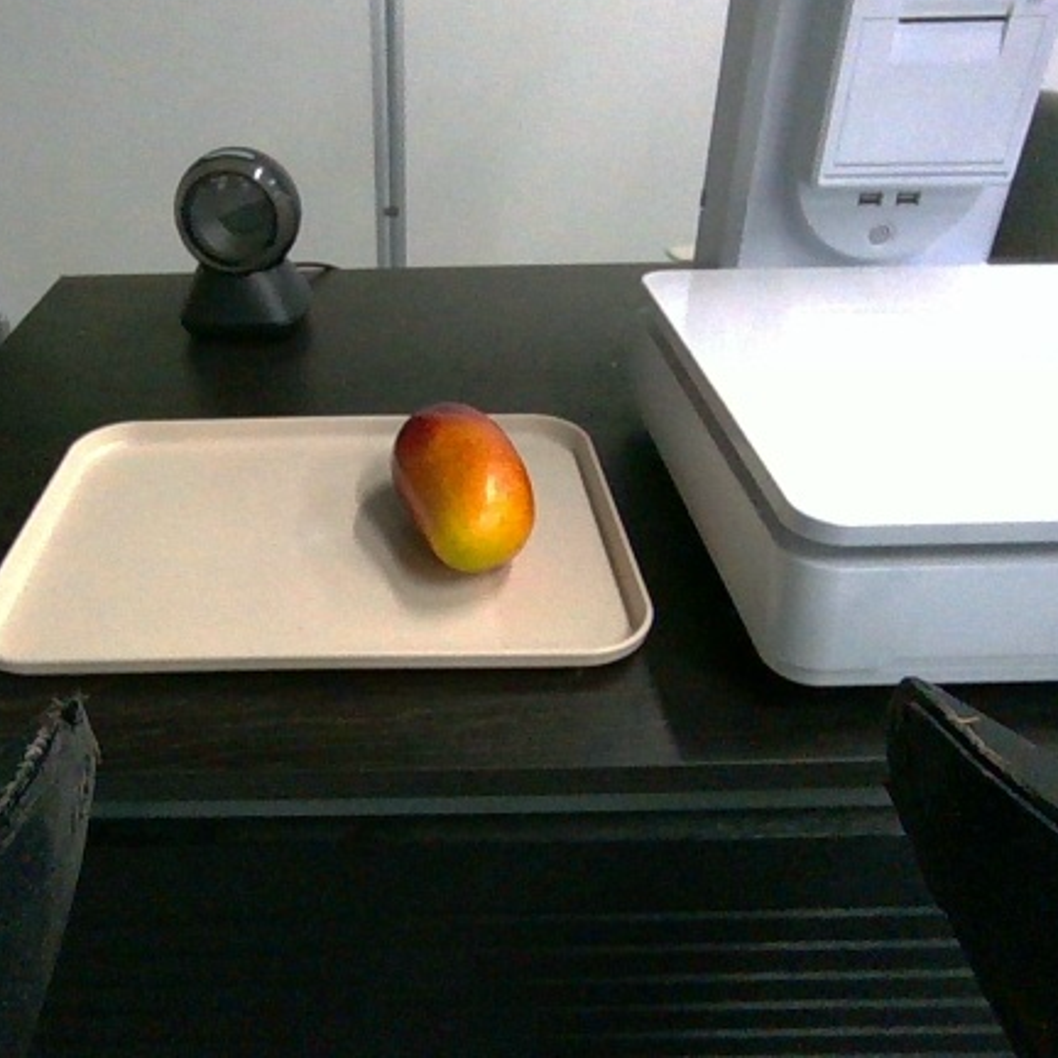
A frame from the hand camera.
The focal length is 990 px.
Is the mango narrower than 100 mm or not? (yes/no)
Answer: Yes.
Looking at the picture, would you say the mango is left or right of the beige tray at 187,544?
Answer: Right.
